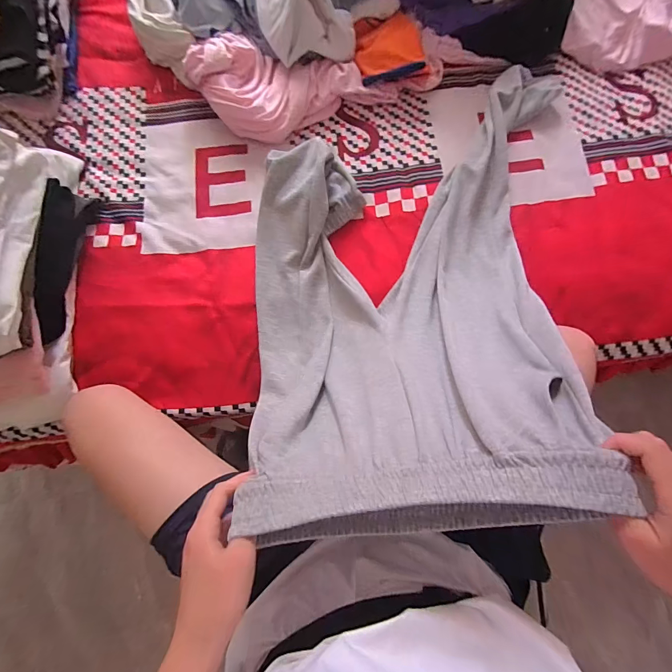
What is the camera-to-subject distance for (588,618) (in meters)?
0.898

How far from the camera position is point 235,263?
0.655 m

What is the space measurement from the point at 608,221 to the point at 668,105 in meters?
0.314

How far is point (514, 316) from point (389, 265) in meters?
0.234

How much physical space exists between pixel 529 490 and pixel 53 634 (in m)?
1.323

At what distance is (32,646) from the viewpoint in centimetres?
95.2

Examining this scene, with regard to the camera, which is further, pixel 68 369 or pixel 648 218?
pixel 648 218

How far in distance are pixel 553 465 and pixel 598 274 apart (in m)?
0.516

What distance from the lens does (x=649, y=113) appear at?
738mm

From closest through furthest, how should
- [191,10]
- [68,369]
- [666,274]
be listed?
[68,369] < [666,274] < [191,10]

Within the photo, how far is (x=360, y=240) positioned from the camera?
676 mm

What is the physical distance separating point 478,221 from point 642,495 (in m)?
0.513

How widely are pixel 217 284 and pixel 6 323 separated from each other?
0.294 meters

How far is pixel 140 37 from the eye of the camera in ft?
2.384

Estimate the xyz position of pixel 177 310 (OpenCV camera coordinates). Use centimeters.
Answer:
(-29.5, -4.7, 66.0)

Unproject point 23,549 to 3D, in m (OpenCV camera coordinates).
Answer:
(-0.905, 0.619, 1.030)

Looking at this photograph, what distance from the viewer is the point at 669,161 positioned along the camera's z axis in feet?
2.334

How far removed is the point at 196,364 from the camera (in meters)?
0.649

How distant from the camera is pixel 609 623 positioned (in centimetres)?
90.4

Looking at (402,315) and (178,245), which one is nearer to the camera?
(402,315)

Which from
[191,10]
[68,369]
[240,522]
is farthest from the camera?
[191,10]

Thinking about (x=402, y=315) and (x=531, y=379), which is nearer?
(x=531, y=379)

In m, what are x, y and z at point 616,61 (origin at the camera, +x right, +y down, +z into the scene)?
(0.601, -0.587, 0.760)
